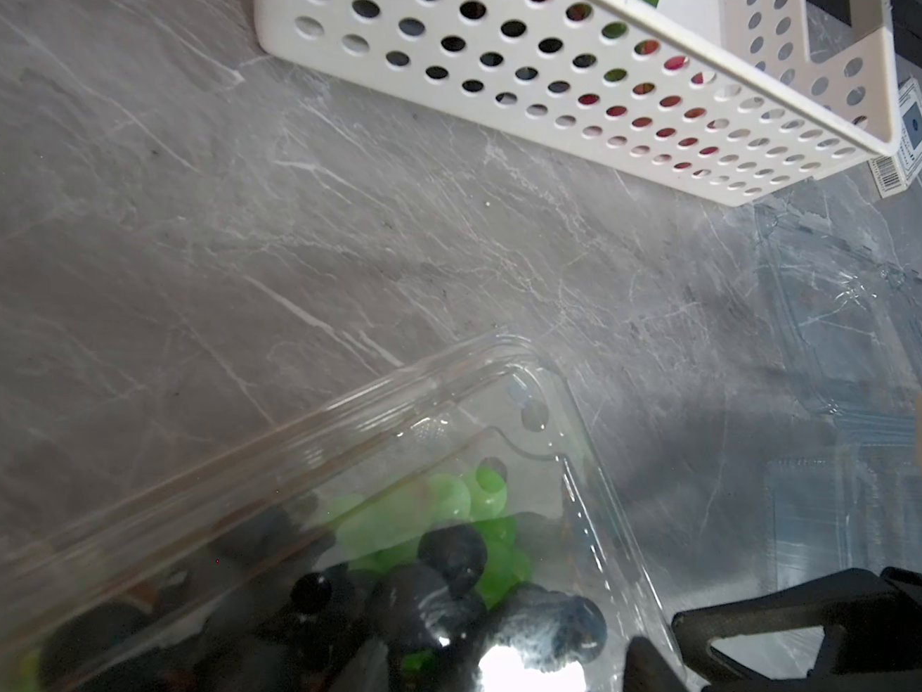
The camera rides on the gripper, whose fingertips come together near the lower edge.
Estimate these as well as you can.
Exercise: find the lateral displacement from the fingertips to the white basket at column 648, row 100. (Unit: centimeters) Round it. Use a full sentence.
The left/right displacement of the white basket at column 648, row 100 relative to the tool tip is 6 centimeters to the right.
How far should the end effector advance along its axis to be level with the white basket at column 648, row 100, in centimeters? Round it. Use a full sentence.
Ignoring sideways offset, the white basket at column 648, row 100 is ahead of the fingertips along the tool axis by 16 centimeters.
